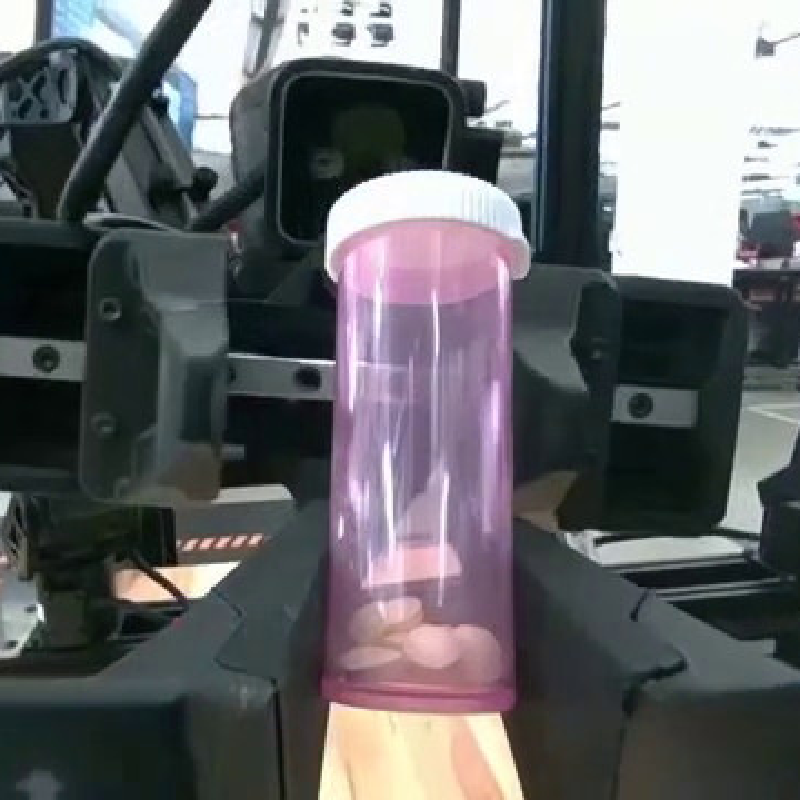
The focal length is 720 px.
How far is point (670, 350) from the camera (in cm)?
17.0
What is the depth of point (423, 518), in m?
0.085
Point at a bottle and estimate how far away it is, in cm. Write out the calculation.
Position in the image: (425, 445)
Edge pixels: (423, 712), (428, 172)
Apparent size = sqrt((428 - 423)^2 + (712 - 172)^2) = 540 px
True size: about 6.6 cm
Distance from the camera = focal length * true size / apparent size = 720 * 6.6 / 540 = 8.8 cm
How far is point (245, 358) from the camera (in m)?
0.162
